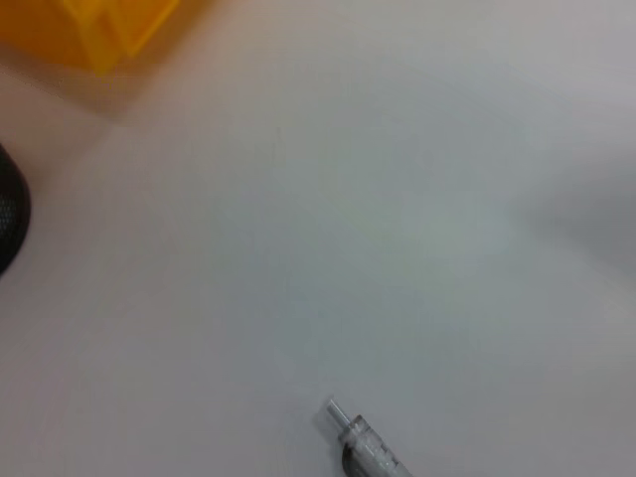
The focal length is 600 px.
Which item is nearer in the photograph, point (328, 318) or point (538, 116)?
point (328, 318)

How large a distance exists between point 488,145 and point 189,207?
12.9 centimetres

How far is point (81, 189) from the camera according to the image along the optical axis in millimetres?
248

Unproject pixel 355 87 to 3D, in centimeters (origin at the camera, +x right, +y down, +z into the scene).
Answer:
(2.0, -6.9, 27.4)

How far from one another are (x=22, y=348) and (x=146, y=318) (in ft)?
0.145

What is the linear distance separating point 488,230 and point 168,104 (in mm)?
146

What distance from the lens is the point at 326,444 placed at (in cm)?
20.7

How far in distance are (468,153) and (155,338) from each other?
0.488 ft

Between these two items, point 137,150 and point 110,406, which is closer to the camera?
point 110,406

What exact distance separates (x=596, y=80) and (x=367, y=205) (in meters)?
0.124

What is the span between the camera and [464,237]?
0.795ft

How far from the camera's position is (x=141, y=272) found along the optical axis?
23.3cm

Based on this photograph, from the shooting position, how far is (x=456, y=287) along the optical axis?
233mm

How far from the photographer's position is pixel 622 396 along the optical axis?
217mm

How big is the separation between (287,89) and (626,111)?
0.494ft

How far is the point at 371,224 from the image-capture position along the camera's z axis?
244 mm

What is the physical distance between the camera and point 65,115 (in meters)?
0.262

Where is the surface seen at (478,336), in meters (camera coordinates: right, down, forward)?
(0.062, 0.035, 0.225)

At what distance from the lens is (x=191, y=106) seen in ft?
0.875

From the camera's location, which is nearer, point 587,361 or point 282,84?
point 587,361

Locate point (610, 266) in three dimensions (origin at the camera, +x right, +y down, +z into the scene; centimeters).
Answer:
(11.7, 1.0, 23.9)
